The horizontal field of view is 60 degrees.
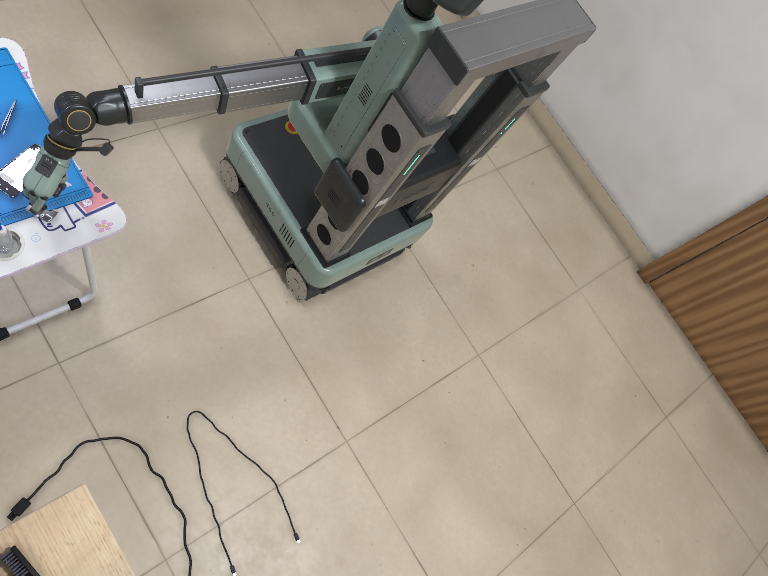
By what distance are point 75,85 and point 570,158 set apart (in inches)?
77.94

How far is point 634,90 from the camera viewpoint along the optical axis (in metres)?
2.589

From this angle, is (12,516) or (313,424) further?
(313,424)

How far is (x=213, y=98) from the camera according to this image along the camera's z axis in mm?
1488

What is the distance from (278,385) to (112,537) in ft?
3.691

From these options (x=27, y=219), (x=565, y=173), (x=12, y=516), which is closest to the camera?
(x=27, y=219)

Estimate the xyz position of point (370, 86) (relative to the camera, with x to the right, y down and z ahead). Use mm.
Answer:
(-30, -451, 1491)

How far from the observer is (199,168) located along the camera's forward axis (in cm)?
222.5

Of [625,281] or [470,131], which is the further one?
[625,281]

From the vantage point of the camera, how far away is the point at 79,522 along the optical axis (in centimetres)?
90.7

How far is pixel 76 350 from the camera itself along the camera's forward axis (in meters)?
1.848

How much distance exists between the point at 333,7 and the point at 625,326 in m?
1.787

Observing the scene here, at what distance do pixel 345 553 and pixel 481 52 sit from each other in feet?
4.621

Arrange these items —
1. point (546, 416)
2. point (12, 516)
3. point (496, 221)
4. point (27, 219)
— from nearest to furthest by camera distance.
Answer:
point (27, 219)
point (12, 516)
point (546, 416)
point (496, 221)

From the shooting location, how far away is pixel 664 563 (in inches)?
92.33

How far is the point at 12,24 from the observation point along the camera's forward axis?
2159mm

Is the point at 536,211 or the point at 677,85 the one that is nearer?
the point at 677,85

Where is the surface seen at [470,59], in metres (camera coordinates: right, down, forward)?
(0.165, -0.436, 1.271)

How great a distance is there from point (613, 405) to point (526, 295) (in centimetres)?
52.9

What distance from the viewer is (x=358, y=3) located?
9.325 feet

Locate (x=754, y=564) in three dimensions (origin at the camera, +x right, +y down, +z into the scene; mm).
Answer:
(1393, 1040, 2504)

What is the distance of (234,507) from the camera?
6.073 ft

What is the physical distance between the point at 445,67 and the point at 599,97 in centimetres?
164.8
